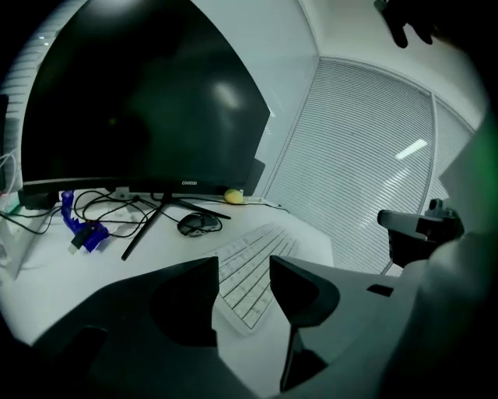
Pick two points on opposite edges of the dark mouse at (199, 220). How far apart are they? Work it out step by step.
Actual size ~ 5.5 cm
Edges: (199, 213), (199, 235)
Apparent size = 235 - 213 = 22 px
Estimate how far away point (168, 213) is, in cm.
29.0
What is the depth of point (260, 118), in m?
0.42
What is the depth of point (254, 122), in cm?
39.8
